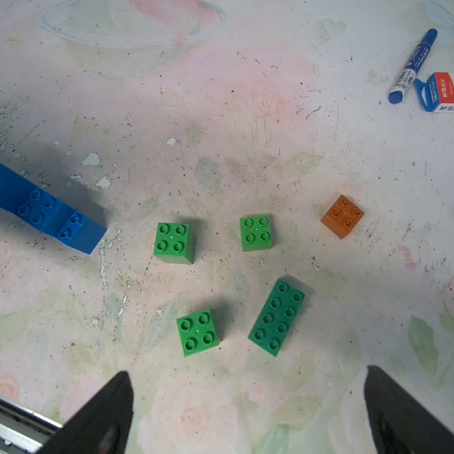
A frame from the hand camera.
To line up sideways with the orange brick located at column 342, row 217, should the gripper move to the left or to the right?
right
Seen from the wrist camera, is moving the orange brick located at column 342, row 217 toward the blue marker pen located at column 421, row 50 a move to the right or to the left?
right
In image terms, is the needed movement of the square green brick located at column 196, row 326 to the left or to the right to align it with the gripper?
right
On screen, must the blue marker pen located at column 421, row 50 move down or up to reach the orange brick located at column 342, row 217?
down
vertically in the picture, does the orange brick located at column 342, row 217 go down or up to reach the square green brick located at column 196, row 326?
down
